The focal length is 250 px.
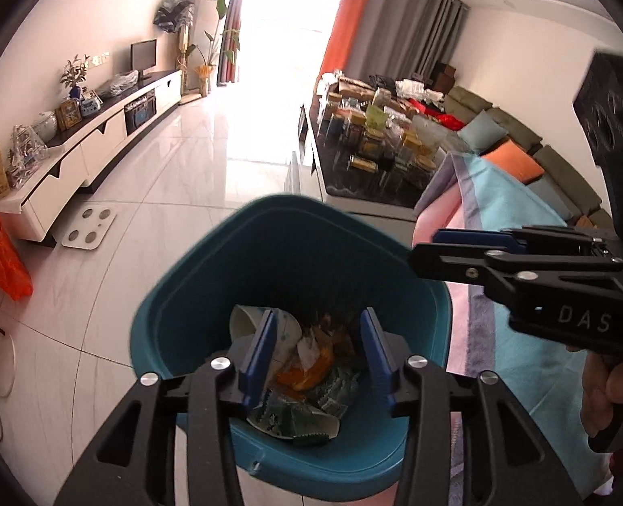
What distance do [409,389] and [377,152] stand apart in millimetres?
957

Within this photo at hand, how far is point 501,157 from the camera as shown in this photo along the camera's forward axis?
1390 mm

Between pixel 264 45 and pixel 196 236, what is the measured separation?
10.419 feet

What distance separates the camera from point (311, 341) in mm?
256

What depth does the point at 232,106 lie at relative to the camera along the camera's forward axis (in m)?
2.144

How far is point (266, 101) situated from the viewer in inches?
93.44

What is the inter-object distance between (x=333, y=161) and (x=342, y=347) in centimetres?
73.4

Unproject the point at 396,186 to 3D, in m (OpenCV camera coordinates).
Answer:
(0.303, -0.239, 0.830)

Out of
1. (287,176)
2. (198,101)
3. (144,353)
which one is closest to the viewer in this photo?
(144,353)

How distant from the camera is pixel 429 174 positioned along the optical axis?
2.667 ft

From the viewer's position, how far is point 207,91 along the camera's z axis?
2.266 m

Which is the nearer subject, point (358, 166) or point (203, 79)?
point (358, 166)

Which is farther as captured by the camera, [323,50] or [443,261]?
[323,50]

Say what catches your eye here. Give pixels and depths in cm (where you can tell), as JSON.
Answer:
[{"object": "tiled floor", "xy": [186, 160], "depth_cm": 136.2}, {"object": "paper cup", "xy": [251, 320]}, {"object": "teal plastic bin", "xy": [186, 314]}]

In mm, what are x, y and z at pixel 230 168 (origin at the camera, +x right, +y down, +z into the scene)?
(-497, -515, 1396)

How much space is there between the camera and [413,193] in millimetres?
839

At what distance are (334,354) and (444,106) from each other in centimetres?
299.1

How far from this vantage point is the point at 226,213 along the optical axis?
3.708 ft
